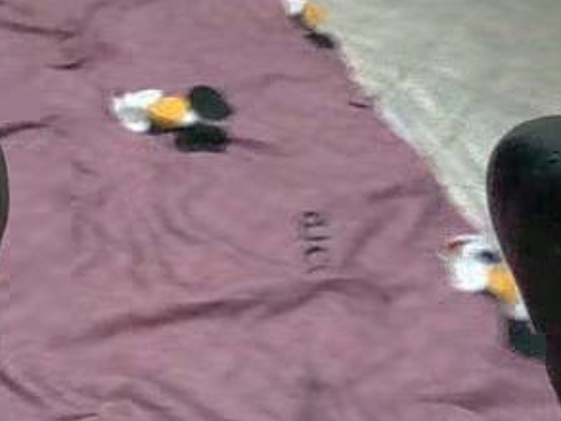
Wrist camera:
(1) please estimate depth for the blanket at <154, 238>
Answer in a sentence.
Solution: From where the picture was taken, the blanket at <154, 238> is about 63.9 centimetres away.
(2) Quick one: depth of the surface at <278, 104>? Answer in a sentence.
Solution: The range from the camera to the surface at <278, 104> is 82.2 centimetres.
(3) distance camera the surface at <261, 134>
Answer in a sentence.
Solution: The surface at <261, 134> is at a depth of 77.6 centimetres.
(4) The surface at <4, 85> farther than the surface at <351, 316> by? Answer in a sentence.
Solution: The camera's distance to the surface at <4, 85> is greater than its distance to the surface at <351, 316> by 14.0 centimetres.
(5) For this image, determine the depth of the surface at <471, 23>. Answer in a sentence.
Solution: The camera is separated from the surface at <471, 23> by 112.3 centimetres.
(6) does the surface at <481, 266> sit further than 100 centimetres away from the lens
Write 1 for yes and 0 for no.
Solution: 0
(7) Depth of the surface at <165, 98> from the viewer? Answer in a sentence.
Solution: The camera's distance to the surface at <165, 98> comes out to 78.7 centimetres.
